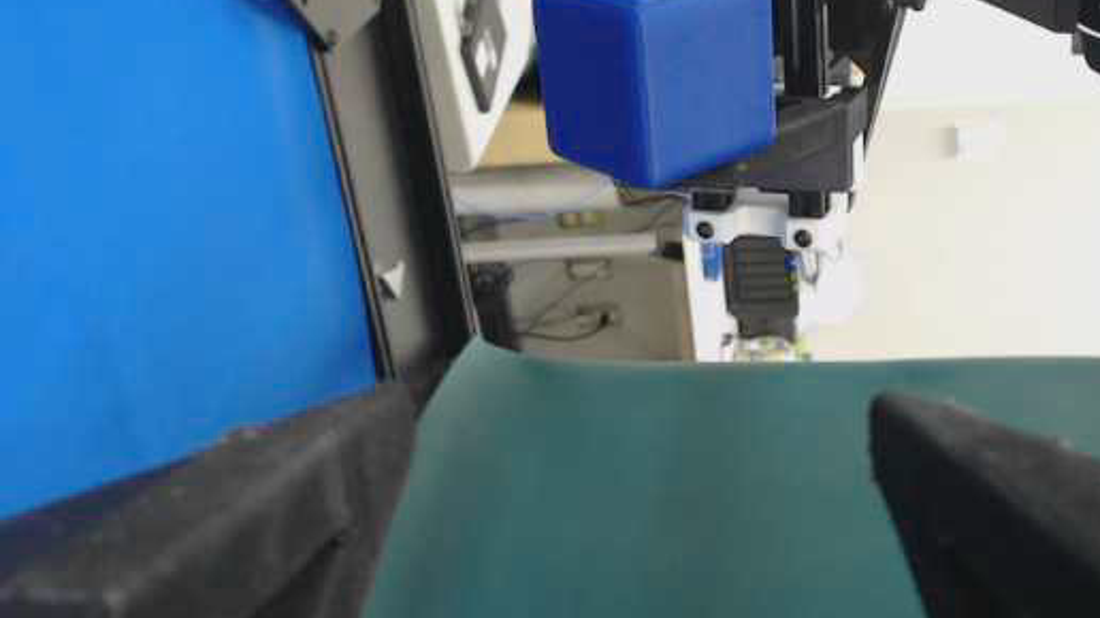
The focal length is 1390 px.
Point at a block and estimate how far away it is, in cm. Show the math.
Pixel: (651, 75)
Opposite edges: (541, 88), (775, 69)
Span in the image = √((775 - 541)² + (88 - 69)²) = 235 px
Physical span ≈ 5.3 cm
Distance = focal length × physical span / span in the image = 1390 × 5.3 / 235 = 31.3 cm
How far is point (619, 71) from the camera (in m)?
0.291
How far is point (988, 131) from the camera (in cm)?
301.5
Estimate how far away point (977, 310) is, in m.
3.090
